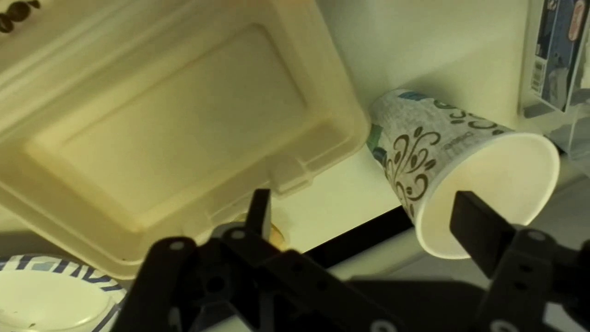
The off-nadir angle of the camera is 35 degrees.
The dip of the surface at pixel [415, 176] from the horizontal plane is 82 degrees.
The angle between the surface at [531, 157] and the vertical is 51 degrees.
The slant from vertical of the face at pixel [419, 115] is 6 degrees.
